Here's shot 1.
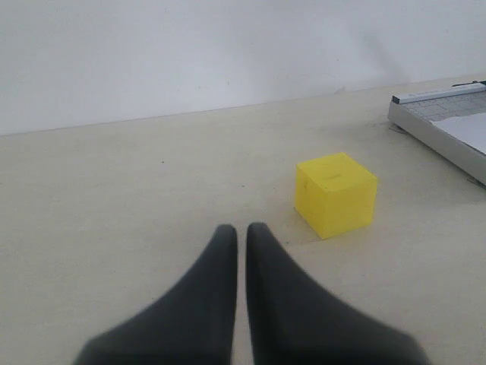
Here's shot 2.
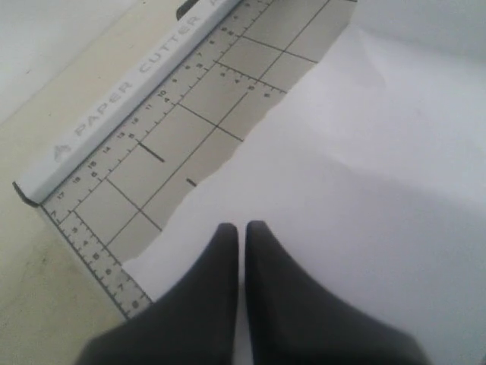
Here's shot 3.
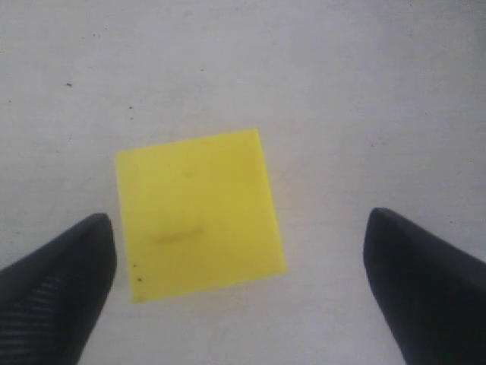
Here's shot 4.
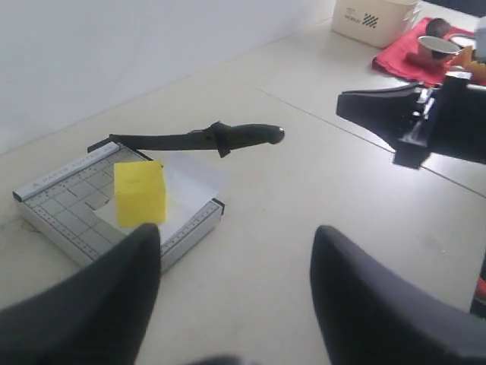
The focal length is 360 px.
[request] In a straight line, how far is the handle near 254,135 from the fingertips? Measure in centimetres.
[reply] Something like 32.2 centimetres.
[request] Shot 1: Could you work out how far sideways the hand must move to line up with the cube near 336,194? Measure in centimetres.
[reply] Estimate: 10.0 centimetres right.
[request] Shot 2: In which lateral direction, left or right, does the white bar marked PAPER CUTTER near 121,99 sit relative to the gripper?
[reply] Looks like left.
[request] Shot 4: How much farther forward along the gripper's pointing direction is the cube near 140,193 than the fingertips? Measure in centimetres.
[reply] Around 31.2 centimetres forward.
